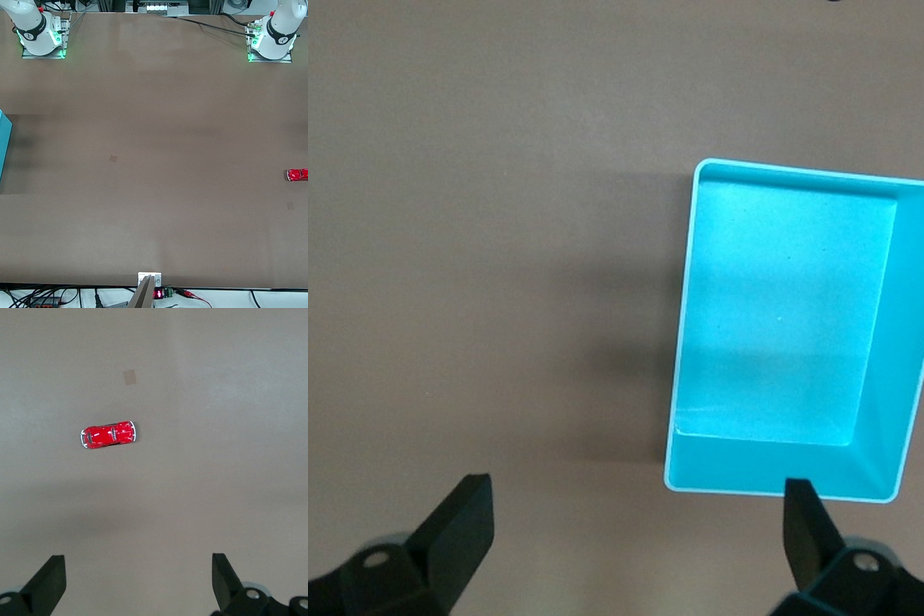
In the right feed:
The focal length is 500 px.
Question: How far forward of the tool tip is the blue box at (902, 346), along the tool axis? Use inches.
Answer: About 13.4 inches.

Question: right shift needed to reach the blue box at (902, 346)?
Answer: Yes.

